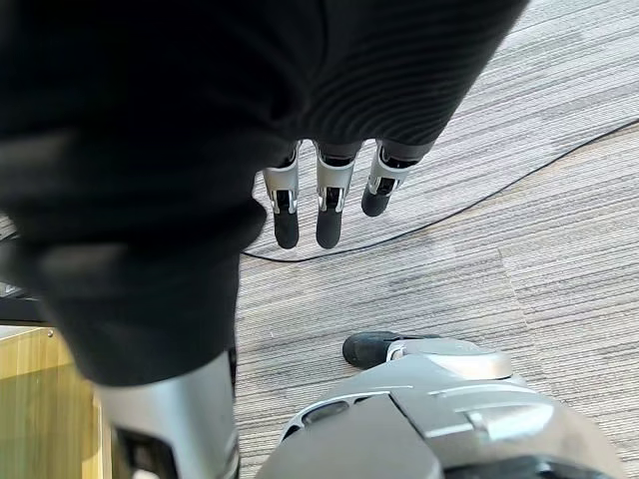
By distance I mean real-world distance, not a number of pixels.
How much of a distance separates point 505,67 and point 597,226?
1.155 feet

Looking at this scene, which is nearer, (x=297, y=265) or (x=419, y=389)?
(x=419, y=389)

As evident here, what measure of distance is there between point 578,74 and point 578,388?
558 mm

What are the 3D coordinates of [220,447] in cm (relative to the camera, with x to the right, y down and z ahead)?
(-1.9, 4.1, 6.3)

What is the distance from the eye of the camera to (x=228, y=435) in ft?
0.214

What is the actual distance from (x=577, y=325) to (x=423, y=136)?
548 mm

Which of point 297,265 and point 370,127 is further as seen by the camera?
point 297,265

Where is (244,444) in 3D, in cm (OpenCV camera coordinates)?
(-12.8, 36.7, 57.7)

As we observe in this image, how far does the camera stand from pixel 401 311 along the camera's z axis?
0.545 meters

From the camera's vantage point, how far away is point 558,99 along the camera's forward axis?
549mm

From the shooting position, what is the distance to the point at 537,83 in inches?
22.32

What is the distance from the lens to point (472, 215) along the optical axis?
54.7 centimetres

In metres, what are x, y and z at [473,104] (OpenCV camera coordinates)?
(0.323, -0.296, 0.593)

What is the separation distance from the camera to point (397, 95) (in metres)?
0.074

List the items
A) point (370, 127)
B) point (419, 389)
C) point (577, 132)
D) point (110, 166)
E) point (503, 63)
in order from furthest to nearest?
1. point (503, 63)
2. point (577, 132)
3. point (419, 389)
4. point (370, 127)
5. point (110, 166)

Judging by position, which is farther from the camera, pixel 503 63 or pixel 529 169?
pixel 503 63

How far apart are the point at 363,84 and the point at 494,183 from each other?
58.5 centimetres

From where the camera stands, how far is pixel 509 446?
0.316 ft

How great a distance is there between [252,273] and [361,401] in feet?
1.773

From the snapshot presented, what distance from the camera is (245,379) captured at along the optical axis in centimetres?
60.3

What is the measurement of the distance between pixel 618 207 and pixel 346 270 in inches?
18.10

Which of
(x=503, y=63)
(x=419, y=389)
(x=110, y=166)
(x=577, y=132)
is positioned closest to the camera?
(x=110, y=166)

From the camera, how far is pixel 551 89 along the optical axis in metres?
0.557
